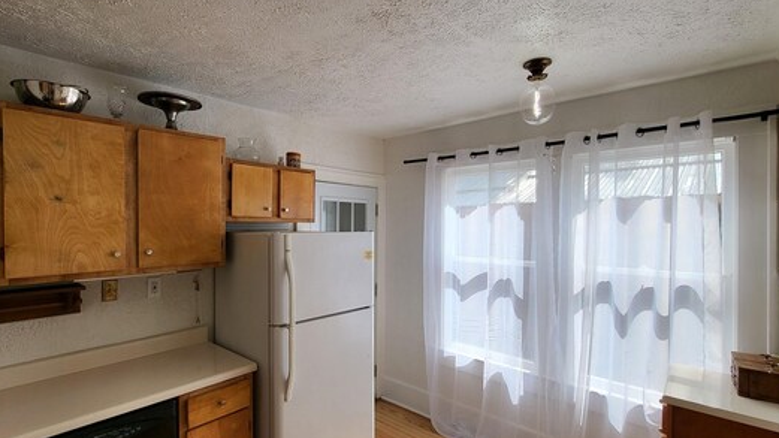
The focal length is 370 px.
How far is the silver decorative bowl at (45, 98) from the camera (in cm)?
157.7
